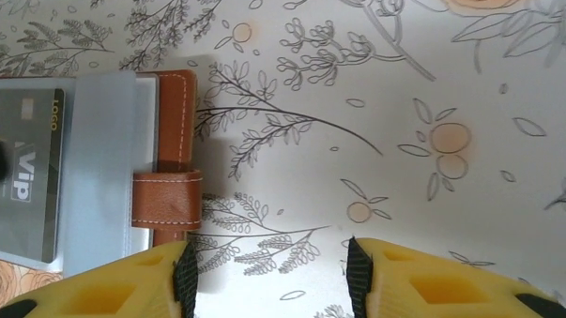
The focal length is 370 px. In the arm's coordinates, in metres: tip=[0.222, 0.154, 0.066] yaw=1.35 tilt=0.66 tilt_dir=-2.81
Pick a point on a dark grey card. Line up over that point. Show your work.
Dark grey card: at (22, 174)
Spot straight below the gripper: (324, 221)
Gap right in the picture ~ -0.153 m
Gap up in the picture ~ 0.019 m
Picture right, in the arm's axes = (cos(yaw), sin(yaw)) = (cos(1.35), sin(1.35)) = (0.219, 0.976)
Picture up, in the arm's axes = (-sin(yaw), cos(yaw)) = (-0.976, 0.219)
Move = gap right * picture right + gap up * picture up = -0.153 * (0.219, 0.976) + 0.019 * (-0.976, 0.219) = (-0.052, -0.145) m
Goal = tip + move = (0.222, 0.154) + (-0.052, -0.145) = (0.170, 0.009) m
Length of the move = sqrt((-0.052)**2 + (-0.145)**2) = 0.154 m
Already lined up (within 0.02 m)? 0.154 >= 0.02, so no
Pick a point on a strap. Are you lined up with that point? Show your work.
Strap: at (167, 196)
Spot straight below the gripper: (324, 221)
Gap right in the picture ~ -0.053 m
Gap up in the picture ~ 0.012 m
Picture right, in the arm's axes = (cos(yaw), sin(yaw)) = (cos(1.35), sin(1.35)) = (0.219, 0.976)
Picture up, in the arm's axes = (-sin(yaw), cos(yaw)) = (-0.976, 0.219)
Move = gap right * picture right + gap up * picture up = -0.053 * (0.219, 0.976) + 0.012 * (-0.976, 0.219) = (-0.023, -0.049) m
Goal = tip + move = (0.222, 0.154) + (-0.023, -0.049) = (0.199, 0.105) m
Length of the move = sqrt((-0.023)**2 + (-0.049)**2) = 0.054 m
Lined up (within 0.02 m)? 0.054 >= 0.02, so no
